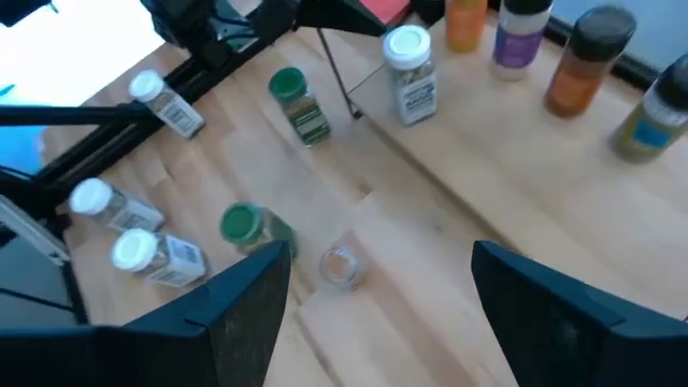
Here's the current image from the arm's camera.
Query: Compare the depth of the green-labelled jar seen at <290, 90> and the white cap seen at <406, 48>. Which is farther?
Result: the green-labelled jar
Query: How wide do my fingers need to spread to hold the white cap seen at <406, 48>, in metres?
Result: 0.044 m
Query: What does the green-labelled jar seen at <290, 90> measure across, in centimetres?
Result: 4.0 cm
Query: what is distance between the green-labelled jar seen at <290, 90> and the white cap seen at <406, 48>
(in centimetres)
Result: 14.4 cm
